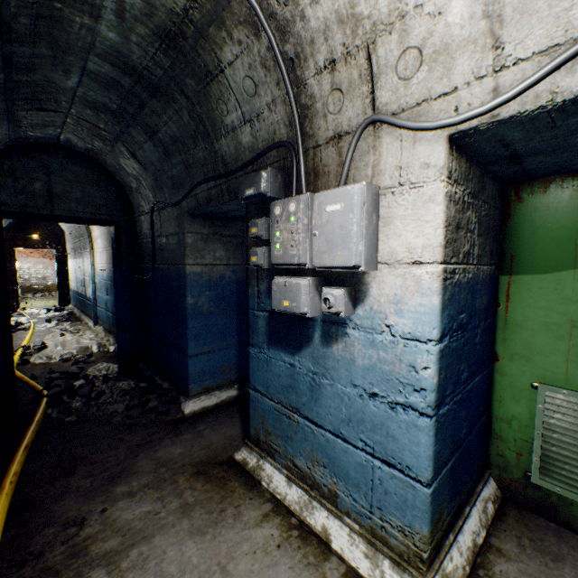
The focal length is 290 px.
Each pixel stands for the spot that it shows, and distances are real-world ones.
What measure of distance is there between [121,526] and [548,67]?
9.64 ft

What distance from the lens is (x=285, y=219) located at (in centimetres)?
163

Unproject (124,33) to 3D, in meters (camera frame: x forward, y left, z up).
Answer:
(1.84, 1.05, 1.63)

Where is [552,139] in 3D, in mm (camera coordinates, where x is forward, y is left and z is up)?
(1206, -1099, 624)

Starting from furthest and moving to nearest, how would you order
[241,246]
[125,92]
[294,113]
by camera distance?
[241,246], [125,92], [294,113]

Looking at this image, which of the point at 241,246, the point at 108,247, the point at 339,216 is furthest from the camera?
the point at 108,247

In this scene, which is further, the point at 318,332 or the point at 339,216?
the point at 318,332

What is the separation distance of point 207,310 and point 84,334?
457 centimetres

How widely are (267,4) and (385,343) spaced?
1765 mm

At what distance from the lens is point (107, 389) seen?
10.8 ft

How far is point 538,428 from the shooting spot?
1.79 m

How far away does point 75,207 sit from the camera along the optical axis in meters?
3.69

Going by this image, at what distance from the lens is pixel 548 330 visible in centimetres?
175

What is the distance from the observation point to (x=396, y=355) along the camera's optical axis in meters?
1.37

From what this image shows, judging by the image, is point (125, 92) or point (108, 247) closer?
point (125, 92)

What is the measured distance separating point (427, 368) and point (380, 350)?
228 millimetres

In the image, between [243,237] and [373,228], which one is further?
[243,237]

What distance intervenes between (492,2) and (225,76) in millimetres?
1470

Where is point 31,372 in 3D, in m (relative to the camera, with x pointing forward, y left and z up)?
(4.27, 3.81, -1.24)

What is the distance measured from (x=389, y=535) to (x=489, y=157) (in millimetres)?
1934

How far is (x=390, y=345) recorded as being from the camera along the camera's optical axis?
1.39 m

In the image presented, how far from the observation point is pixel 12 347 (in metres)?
3.35

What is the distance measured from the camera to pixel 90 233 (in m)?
6.65
